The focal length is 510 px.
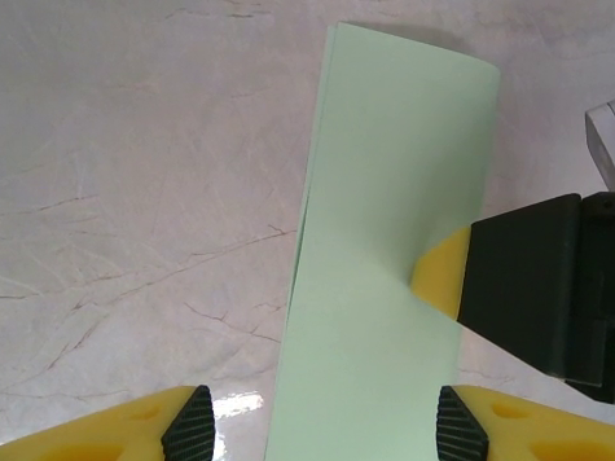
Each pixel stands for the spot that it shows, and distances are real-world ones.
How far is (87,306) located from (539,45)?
0.271 meters

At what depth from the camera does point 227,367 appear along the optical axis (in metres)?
0.190

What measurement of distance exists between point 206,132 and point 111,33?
0.137 feet

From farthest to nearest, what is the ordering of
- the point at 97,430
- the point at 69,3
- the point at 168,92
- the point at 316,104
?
the point at 316,104 → the point at 168,92 → the point at 69,3 → the point at 97,430

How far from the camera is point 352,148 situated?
0.213m

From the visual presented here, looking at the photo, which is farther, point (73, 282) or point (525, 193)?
point (525, 193)

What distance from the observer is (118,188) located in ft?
0.524

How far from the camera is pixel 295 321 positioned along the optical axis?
20.7 centimetres

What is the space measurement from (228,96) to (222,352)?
9.2 cm

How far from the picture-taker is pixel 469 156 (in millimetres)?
258

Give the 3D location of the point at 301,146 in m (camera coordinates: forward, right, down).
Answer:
(0.198, -0.002, -0.033)

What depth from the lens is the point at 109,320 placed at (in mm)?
163

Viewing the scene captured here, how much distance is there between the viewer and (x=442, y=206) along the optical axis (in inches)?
9.86

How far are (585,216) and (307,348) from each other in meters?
0.116

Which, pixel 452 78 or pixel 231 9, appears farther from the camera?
pixel 452 78

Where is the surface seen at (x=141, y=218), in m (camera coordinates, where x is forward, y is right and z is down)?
(0.165, -0.053, -0.004)

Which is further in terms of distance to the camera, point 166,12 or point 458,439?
point 166,12

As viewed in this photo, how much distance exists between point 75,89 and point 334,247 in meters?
0.113

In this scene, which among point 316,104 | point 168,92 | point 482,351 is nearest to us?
point 168,92

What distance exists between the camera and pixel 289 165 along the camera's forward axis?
19.5 cm

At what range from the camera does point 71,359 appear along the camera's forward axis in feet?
0.517

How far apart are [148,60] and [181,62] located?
0.44 inches

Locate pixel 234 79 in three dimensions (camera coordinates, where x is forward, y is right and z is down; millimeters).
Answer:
(178, -25, -53)
